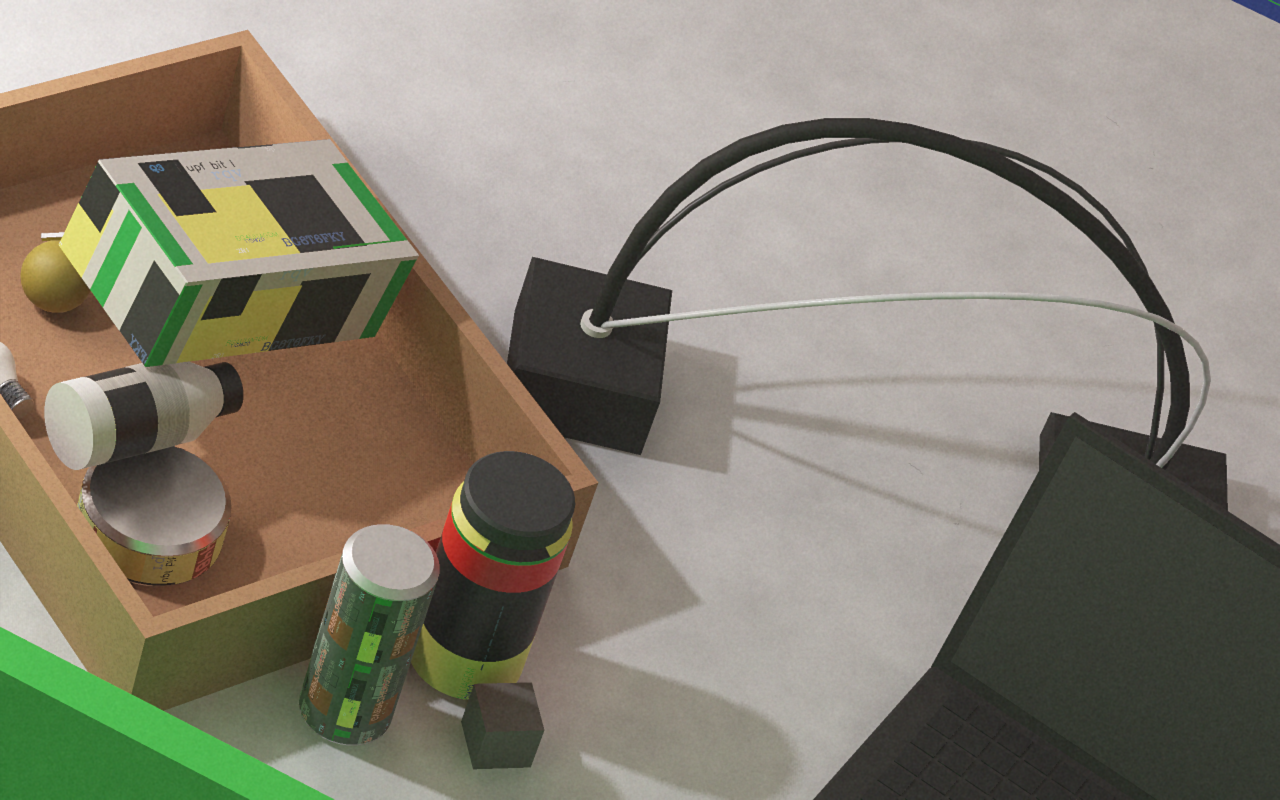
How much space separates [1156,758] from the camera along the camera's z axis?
239.4cm

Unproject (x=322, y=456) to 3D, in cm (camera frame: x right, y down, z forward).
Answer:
(-18.6, 3.3, 244.8)

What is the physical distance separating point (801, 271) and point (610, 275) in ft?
0.74

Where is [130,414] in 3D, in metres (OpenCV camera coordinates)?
(-0.284, 0.008, 2.323)

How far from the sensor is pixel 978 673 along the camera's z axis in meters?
2.43

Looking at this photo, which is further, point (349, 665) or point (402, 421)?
point (402, 421)

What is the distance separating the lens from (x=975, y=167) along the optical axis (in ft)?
9.11

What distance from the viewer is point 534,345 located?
2.48m

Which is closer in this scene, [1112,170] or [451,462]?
[451,462]

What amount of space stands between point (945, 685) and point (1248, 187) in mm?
557

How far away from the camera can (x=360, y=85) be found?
2681 millimetres

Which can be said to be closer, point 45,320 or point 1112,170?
point 45,320

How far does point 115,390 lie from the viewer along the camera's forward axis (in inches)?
91.47

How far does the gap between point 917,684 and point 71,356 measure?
1.746 feet

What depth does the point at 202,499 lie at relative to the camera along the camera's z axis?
2355 millimetres

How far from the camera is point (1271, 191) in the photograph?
283.5cm

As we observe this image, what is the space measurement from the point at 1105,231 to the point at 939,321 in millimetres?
250
